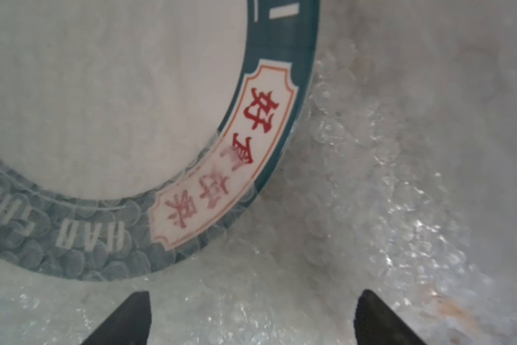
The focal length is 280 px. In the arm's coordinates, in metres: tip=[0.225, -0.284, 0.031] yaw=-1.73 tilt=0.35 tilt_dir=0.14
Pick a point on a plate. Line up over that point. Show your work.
Plate: at (59, 233)
Spot straight below the gripper: (261, 271)
Offset right in the image ≈ -0.086 m
Offset up in the image ≈ 0.010 m
Image right, in the arm's axes = (cos(yaw), sin(yaw)) = (cos(-1.73), sin(-1.73)) = (-0.159, -0.987)
Image up, in the arm's axes = (-sin(yaw), cos(yaw)) = (0.987, -0.159)
Move = offset right · image right + offset up · image up = -0.086 · (-0.159, -0.987) + 0.010 · (0.987, -0.159) = (0.024, 0.083) m
New position = tip + move = (0.225, -0.284) + (0.024, 0.083) = (0.249, -0.201) m
Length of the move = √(0.024² + 0.083²) = 0.086 m
Already lined up (within 0.02 m)? 0.086 ≥ 0.02, so no
